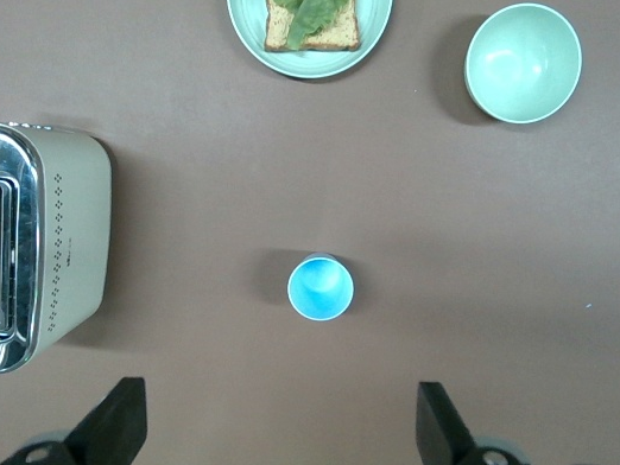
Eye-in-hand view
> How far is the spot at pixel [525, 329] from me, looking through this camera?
Approx. 64.1 cm.
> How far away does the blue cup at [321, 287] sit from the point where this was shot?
Approx. 62.4 cm.
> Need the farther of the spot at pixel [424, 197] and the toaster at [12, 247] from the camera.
The spot at pixel [424, 197].
